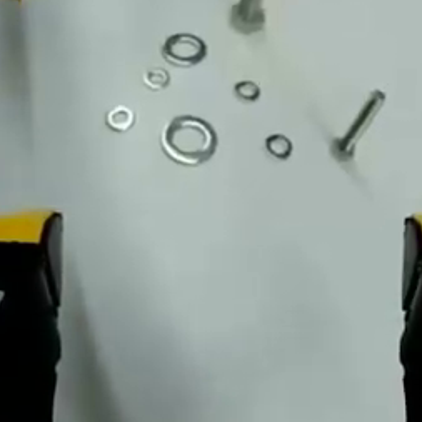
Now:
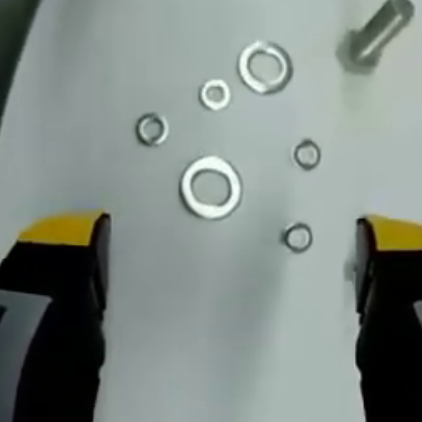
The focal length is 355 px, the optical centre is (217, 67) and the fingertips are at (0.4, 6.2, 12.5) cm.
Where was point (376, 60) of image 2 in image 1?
[263, 15]
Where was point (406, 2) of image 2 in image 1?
out of view
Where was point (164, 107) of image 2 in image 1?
[121, 100]
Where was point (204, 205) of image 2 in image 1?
[188, 154]
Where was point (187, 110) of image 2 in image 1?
[140, 96]
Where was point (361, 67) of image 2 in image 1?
[254, 24]
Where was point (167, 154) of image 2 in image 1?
[140, 130]
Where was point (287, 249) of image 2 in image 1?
[274, 158]
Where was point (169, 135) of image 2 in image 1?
[135, 118]
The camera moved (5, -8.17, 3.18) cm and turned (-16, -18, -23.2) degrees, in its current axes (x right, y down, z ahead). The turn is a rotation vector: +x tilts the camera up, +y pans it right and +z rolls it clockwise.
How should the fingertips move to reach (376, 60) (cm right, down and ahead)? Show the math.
Same point in image 1: (263, 15)
Lens distortion: noticeable, but triangulation still works here
Corrected for the turn = (263, 15) rotated by (16, 18, 23.2) degrees = (436, -50)
Shift in y = -50 - 60 = -110 px
Pixels from centre = -50 - 67 = -117 px
Depth = (focal length * move down - pixels from centre * move ahead) / shift = (355 * (-8.17) - (-117) * 3.18) / (-110) = (-2900.35 - (-372.06)) / (-110) = -2528.29 / (-110) = 23.0 cm
Right of the camera ≈ 11.0 cm
Down from the camera ≈ -0.4 cm
Offset = (right, down, depth) - fingertips = (11.0, -0.4, 23.0) - (0.4, 6.2, 12.5) = (10.6, -6.6, 10.5) cm
Would closing now pinch that exact spot? no
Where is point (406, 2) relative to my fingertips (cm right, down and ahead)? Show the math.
Same point in image 1: out of view, so can't triangulate
Depth by eye ≈ 18.5 cm
Right of the camera ≈ 11.0 cm
Down from the camera ≈ -3.8 cm
Offset = (right, down, depth) - fingertips = (11.0, -3.8, 18.5) - (0.4, 6.2, 12.5) = (10.6, -10.0, 6.0) cm
Would closing now pinch that exact spot? no
